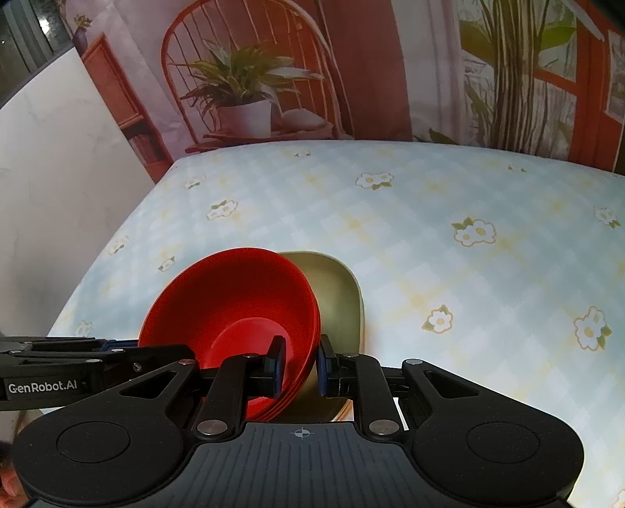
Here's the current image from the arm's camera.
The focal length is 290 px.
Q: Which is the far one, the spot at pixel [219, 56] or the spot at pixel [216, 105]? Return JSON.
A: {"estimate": "spot at pixel [216, 105]"}
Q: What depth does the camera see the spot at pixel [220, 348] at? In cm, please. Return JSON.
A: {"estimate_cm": 18.5}
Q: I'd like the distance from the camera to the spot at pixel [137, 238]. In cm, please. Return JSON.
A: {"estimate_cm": 42.0}
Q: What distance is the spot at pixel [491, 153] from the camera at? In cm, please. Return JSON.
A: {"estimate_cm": 32.1}
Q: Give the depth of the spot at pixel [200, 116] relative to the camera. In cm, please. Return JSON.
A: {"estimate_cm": 59.8}
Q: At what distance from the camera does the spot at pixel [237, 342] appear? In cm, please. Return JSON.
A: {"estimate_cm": 18.5}
